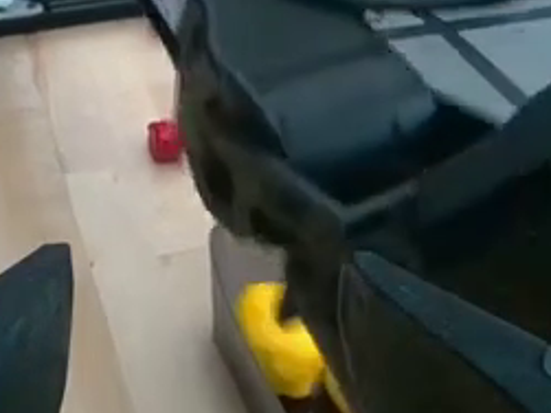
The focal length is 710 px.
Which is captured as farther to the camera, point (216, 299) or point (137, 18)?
point (137, 18)

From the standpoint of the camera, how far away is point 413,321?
0.289 ft

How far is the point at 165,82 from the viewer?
63.7cm

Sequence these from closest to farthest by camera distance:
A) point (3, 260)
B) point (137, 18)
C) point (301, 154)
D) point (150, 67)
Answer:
1. point (301, 154)
2. point (3, 260)
3. point (150, 67)
4. point (137, 18)

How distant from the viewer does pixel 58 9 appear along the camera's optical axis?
672 millimetres

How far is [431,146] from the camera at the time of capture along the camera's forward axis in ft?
0.775

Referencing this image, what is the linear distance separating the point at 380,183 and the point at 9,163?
15.39 inches

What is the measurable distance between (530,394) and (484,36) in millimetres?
2497

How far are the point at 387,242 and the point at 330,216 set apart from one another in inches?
0.63

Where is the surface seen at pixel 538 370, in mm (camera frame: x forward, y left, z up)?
(76, -25, -16)

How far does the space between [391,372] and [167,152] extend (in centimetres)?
47.6

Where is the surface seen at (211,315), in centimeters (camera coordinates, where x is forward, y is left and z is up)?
(46.7, 4.3, -7.0)

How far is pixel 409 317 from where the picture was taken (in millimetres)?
89

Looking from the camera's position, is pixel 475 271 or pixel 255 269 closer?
pixel 475 271

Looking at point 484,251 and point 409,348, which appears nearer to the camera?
point 409,348

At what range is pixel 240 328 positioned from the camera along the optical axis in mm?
406

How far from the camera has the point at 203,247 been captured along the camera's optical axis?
1.657 ft

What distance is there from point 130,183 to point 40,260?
45.1 centimetres

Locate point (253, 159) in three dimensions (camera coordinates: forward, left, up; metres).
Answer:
(0.215, 0.007, 0.014)

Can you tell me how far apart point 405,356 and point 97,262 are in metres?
0.414

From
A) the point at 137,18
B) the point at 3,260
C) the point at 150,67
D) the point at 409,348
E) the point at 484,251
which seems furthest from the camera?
the point at 137,18

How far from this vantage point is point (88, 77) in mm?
628

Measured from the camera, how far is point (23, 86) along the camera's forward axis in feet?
1.993
